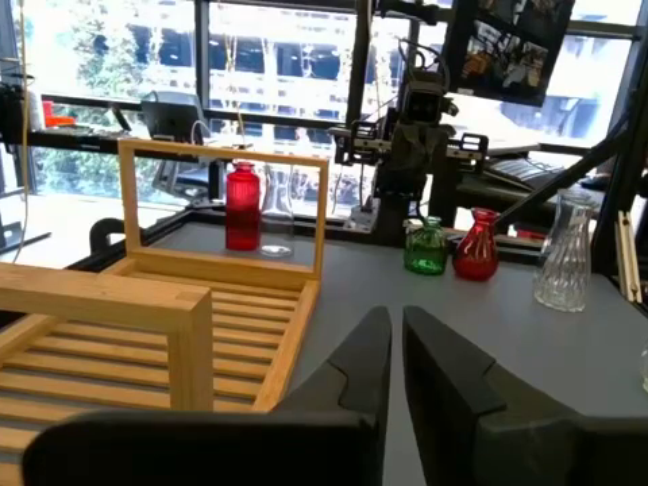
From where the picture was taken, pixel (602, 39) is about 298.2 cm away.
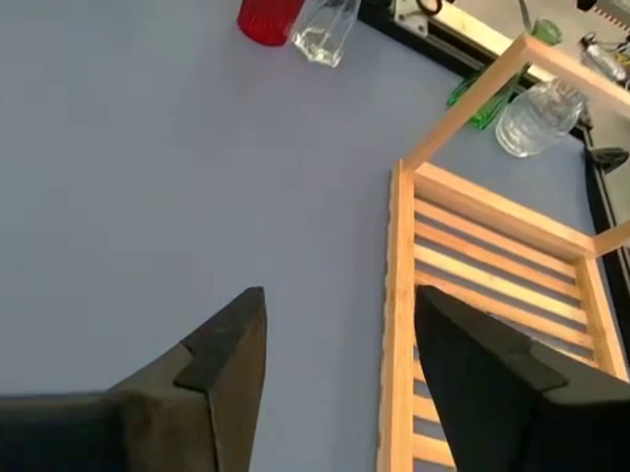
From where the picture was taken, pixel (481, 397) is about 7.5 cm away.
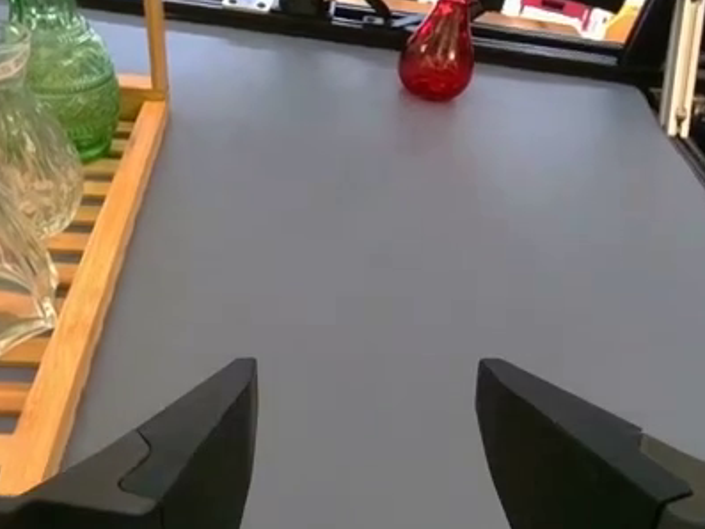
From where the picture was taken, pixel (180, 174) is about 39.6 cm away.
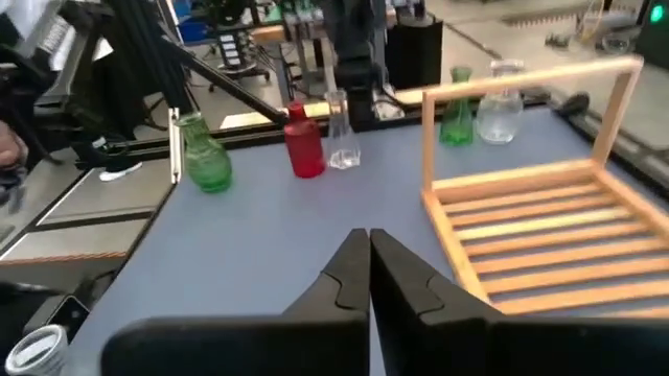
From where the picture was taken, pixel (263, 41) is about 185.6 cm away.
